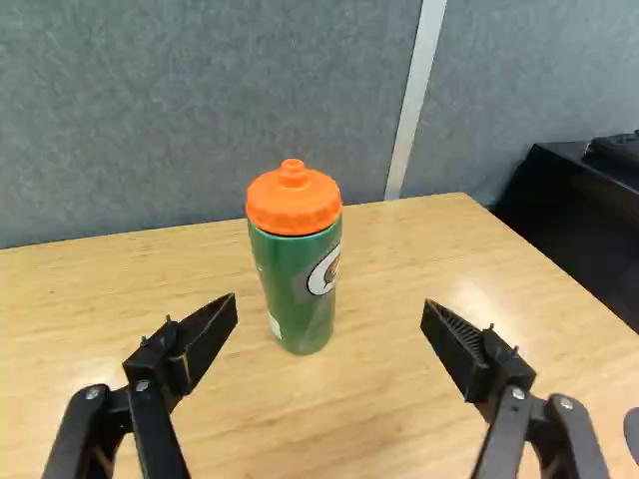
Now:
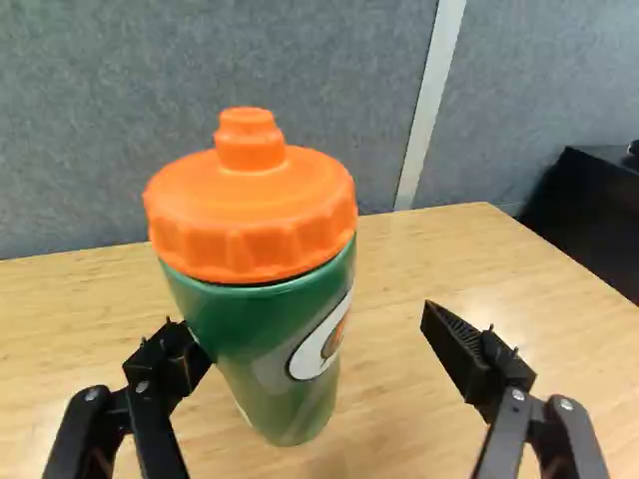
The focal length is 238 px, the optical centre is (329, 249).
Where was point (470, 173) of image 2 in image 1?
[450, 167]
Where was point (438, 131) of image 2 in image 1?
[420, 133]
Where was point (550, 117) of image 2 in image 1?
[519, 119]
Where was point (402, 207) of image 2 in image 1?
[391, 196]
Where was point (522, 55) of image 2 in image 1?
[491, 69]
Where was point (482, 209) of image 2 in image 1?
[459, 199]
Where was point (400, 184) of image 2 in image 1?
[389, 177]
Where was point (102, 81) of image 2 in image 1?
[153, 100]
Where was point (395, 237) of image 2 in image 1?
[383, 222]
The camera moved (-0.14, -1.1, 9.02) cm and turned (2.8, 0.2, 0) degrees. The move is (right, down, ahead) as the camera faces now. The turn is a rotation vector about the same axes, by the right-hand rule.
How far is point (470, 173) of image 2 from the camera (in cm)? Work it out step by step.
Match in image 1: (450, 167)
Lens distortion: small
With the camera's turn undone = (450, 167) rotated by (-2.8, -0.2, 0) degrees = (447, 180)
Shift in x = 447 - 470 = -23 px
Pixels from centre = 447 - 329 = 118 px
Depth = (focal length · move right - pixels from centre · move ahead) / shift = (238 · (-0.14) - 118 · 9.02) / (-23) = (-33.32 - 1064.36) / (-23) = -1097.68 / (-23) = 47.7 cm
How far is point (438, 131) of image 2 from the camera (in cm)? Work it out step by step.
Match in image 1: (420, 133)
Lens distortion: small
With the camera's turn undone = (420, 133) rotated by (-2.8, -0.2, 0) degrees = (417, 147)
Shift in x = 417 - 438 = -21 px
Pixels from centre = 417 - 329 = 88 px
Depth = (focal length · move right - pixels from centre · move ahead) / shift = (238 · (-0.14) - 88 · 9.02) / (-21) = (-33.32 - 793.76) / (-21) = -827.08 / (-21) = 39.4 cm
